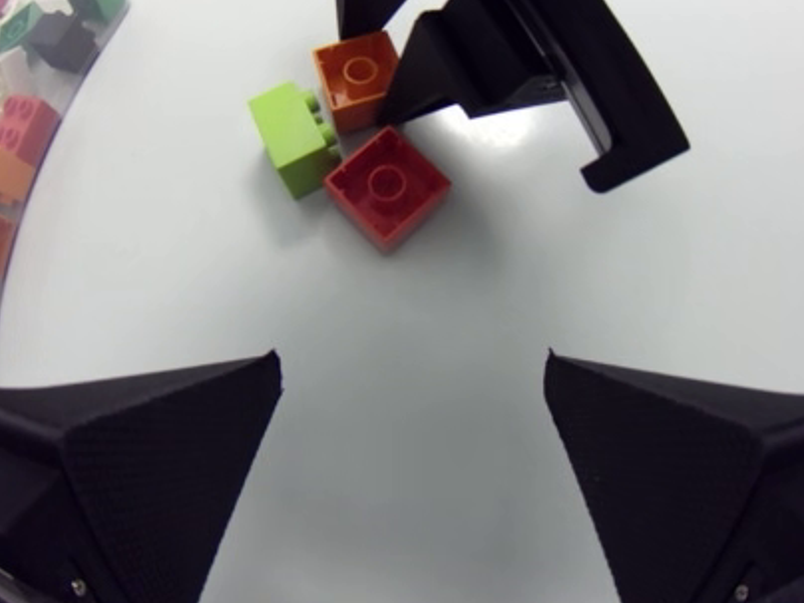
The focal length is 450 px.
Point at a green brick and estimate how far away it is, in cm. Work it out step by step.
Position in the image: (299, 140)
Endpoints: (267, 152), (324, 124)
Apparent span = √((324 − 267)² + (152 − 124)²) = 64 px
Actual span ≈ 2.2 cm
Depth = focal length × actual span ÷ apparent span = 450 × 2.2 ÷ 64 = 15.5 cm
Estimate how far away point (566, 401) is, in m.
0.096
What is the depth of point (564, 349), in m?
0.165
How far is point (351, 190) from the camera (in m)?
0.161
